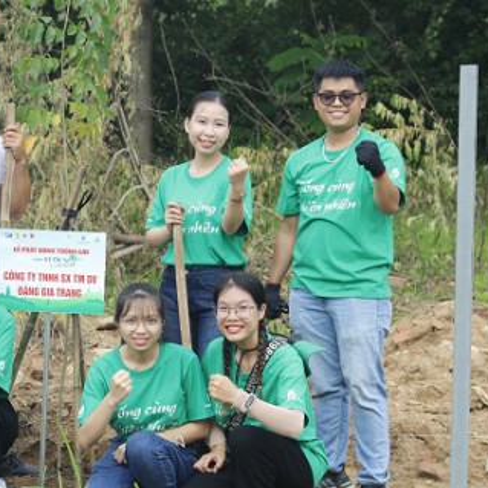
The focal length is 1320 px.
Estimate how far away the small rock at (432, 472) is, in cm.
567.6
